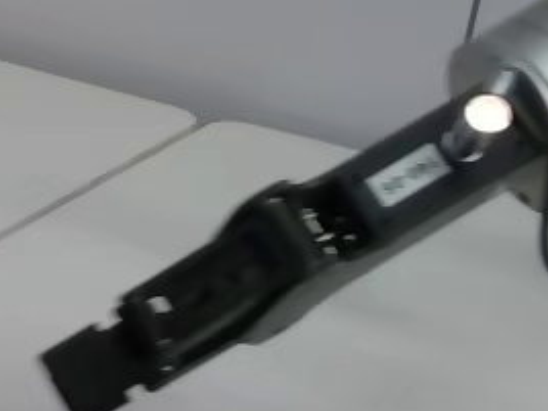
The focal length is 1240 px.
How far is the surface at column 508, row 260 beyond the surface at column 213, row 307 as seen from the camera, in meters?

Approx. 0.365 meters

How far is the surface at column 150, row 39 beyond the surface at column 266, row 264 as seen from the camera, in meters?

Approx. 0.559 meters

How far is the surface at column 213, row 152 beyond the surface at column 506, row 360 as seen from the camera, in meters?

Approx. 0.226 meters

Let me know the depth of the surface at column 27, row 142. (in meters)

Approx. 0.783 meters

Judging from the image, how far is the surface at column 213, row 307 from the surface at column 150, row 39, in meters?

Approx. 0.586 meters

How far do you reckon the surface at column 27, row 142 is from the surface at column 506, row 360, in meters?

Approx. 0.339 meters

